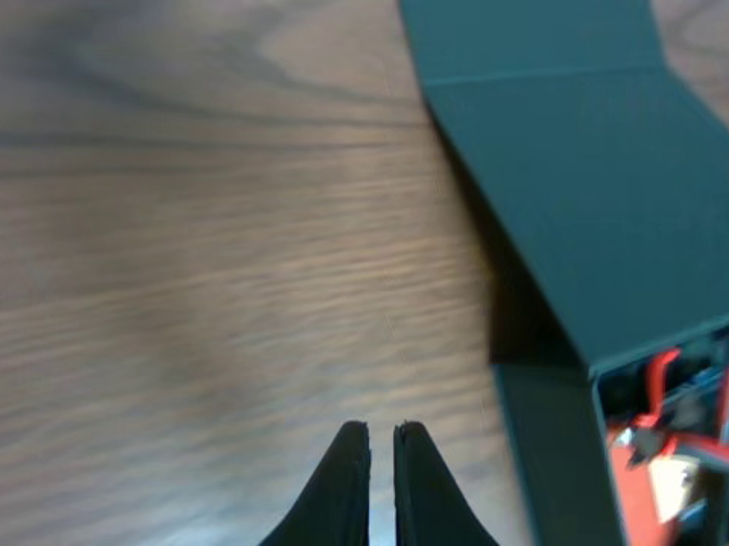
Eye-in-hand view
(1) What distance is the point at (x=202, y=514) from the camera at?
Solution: It's 0.226 metres away.
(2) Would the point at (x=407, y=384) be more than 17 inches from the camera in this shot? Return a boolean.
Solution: false
